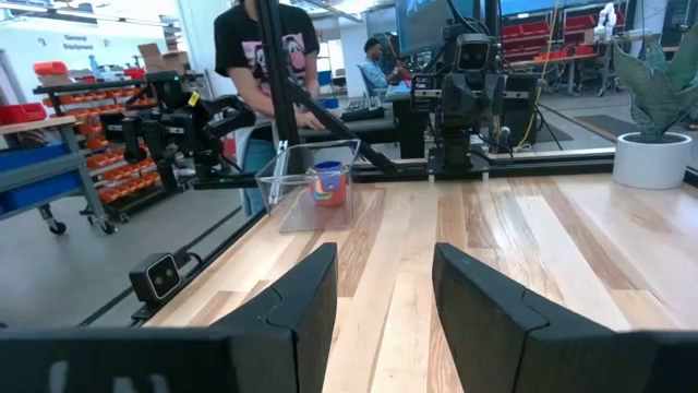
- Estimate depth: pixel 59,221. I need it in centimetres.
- about 336.9 centimetres
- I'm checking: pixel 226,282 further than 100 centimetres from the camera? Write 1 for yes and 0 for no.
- 0
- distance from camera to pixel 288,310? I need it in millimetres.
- about 65 millimetres
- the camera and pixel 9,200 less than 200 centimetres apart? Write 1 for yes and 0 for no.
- 0
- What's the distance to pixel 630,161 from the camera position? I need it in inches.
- about 23.1 inches
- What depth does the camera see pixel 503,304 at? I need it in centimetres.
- about 6.7 centimetres
